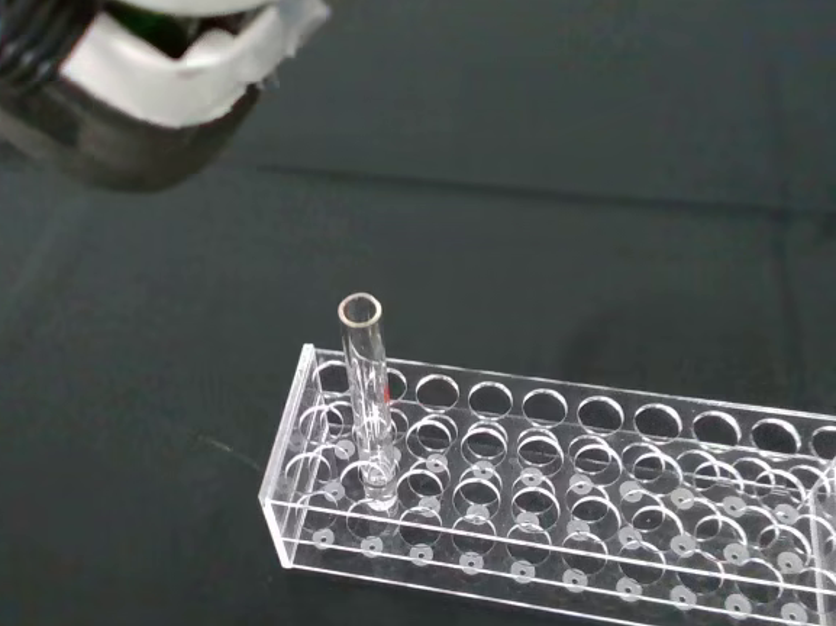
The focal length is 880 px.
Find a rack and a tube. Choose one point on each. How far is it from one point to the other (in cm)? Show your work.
Rack: pixel (561, 510), depth ≈ 39.5 cm
Tube: pixel (370, 394), depth ≈ 35.5 cm
Difference across the image ≈ 10.1 cm
Depth difference = 39.5 - 35.5 = 4.0 cm
Distance = √(difference across the image² + depth difference²) = √(10.1² + 4.0²) = 10.9 cm
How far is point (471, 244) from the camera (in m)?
0.536
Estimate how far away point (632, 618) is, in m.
0.397
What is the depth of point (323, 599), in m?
0.410
